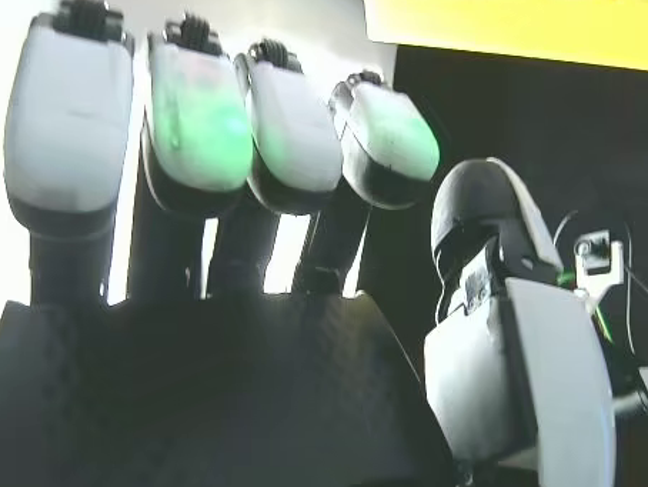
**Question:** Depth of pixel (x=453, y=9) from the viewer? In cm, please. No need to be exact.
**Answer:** About 34 cm.

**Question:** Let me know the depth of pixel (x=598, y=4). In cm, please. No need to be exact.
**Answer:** About 29 cm.

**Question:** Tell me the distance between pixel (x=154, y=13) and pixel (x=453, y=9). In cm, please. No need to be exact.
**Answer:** About 25 cm.

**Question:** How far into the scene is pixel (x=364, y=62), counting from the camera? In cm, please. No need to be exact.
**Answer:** About 56 cm.

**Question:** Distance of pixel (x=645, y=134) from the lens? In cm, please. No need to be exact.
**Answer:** About 69 cm.

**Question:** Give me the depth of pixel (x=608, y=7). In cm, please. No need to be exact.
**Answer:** About 29 cm.

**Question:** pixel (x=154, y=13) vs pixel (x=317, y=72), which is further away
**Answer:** Pixel (x=317, y=72).

